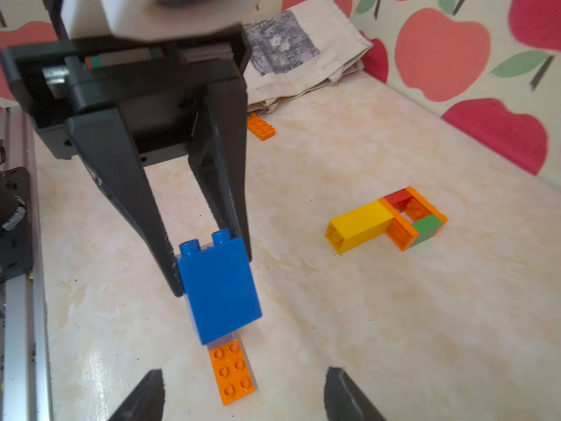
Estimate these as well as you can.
- If this photo were mirrored side-to-side, on which side of centre would the green brick at (429, 224) be: left or right?
- left
- Sliding the green brick at (429, 224) away from the orange brick at (228, 360)? Push it right or left, as the camera sees it?
- right
- Switching sharp focus from the orange brick at (228, 360) to the blue plastic lego brick at (217, 279), should the focus distance move farther or nearer?
- nearer
